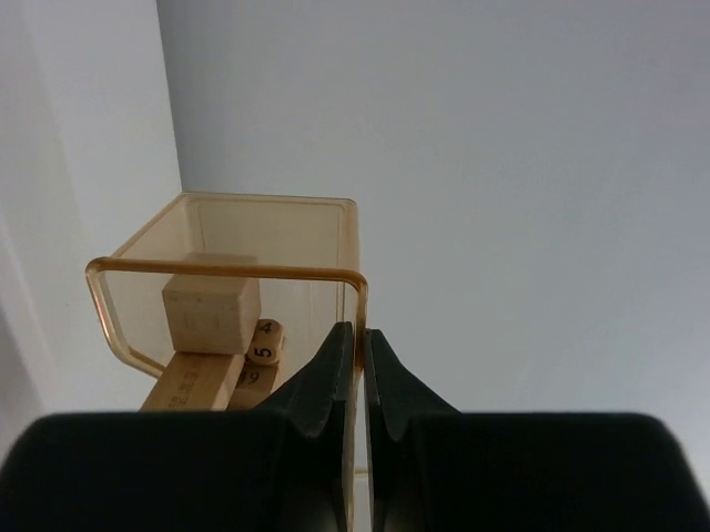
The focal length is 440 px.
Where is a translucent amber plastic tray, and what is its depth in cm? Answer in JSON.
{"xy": [302, 238], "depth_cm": 16.7}
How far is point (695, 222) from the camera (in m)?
0.593
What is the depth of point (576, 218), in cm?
58.8
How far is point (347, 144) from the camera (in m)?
0.537
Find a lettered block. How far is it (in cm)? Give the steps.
Pixel: (213, 310)
Endpoints: (166, 312), (258, 317)
Apparent size = √((258 − 166)² + (317 − 312)²) = 92 px
True size ≈ 3.2 cm
Depth = focal length × true size / apparent size = 440 × 3.2 / 92 = 15.3 cm
